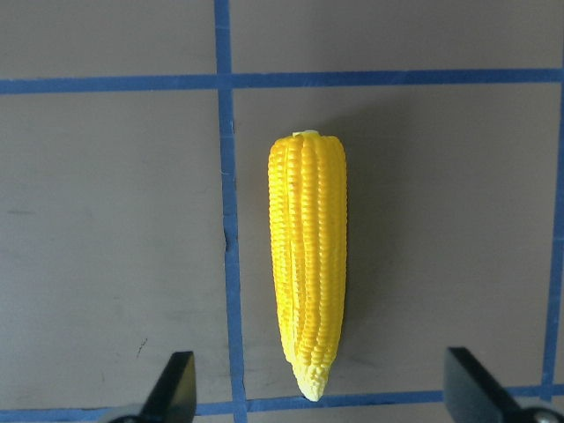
Whats the length of the corn
(in inches)
Answer: approximately 7.3 inches
Do you know how wide the corn is, in inches?
Answer: approximately 1.9 inches
I want to know how far the corn is from the camera. (in inches)
Answer: approximately 10.0 inches
